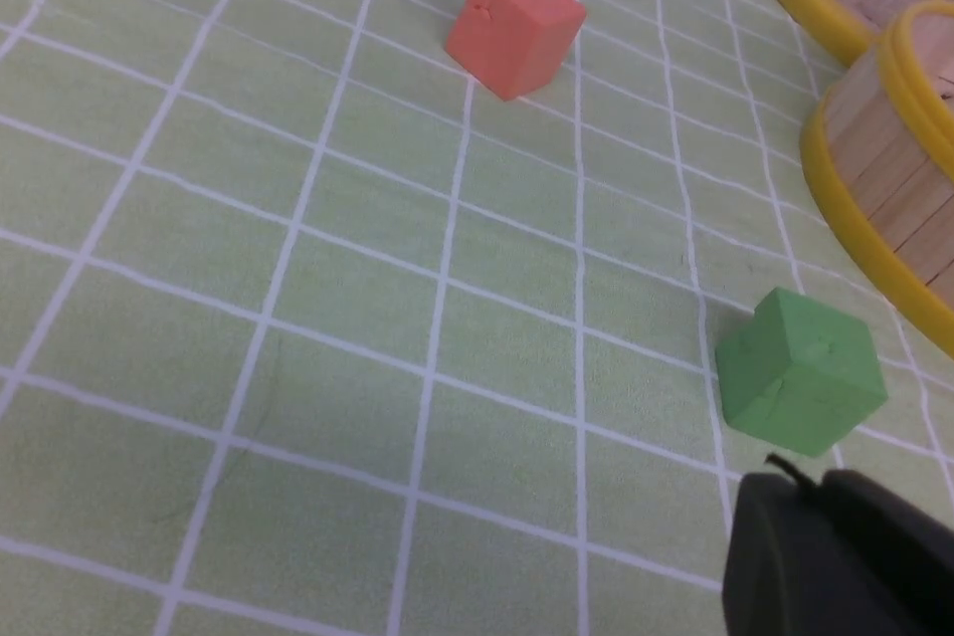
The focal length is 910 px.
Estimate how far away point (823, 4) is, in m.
0.55
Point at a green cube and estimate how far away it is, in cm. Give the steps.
Pixel: (798, 370)
Endpoints: (720, 341), (878, 407)
Size in pixels = sqrt((878 - 720)^2 + (407 - 341)^2) = 171 px
Actual size ≈ 5.4 cm
Depth = focal length * actual size / size in pixels = 910 * 5.4 / 171 = 28.7 cm
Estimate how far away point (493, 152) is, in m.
0.34
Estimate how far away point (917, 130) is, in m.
0.37
